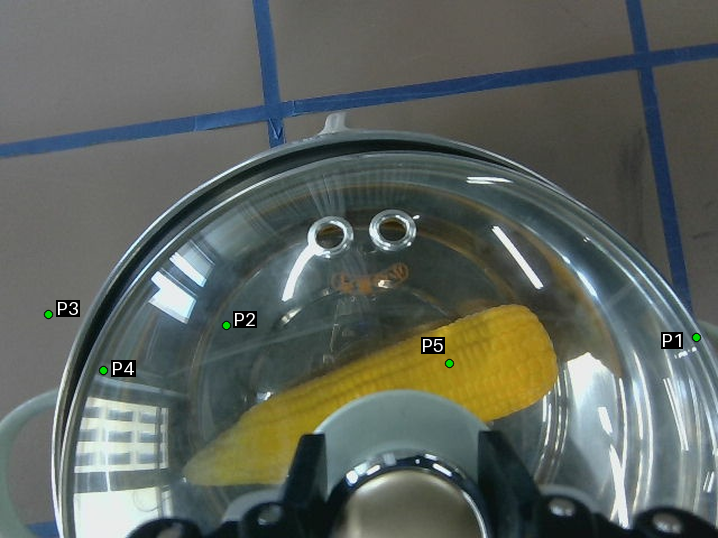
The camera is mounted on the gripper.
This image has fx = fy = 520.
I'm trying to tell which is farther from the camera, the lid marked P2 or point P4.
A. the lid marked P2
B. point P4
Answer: A. the lid marked P2
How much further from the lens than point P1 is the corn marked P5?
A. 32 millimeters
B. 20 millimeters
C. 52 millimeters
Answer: C. 52 millimeters
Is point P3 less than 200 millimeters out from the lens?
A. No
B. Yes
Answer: A. No
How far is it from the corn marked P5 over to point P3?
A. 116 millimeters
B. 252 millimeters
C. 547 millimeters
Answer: B. 252 millimeters
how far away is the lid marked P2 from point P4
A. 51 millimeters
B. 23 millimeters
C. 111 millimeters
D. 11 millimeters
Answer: A. 51 millimeters
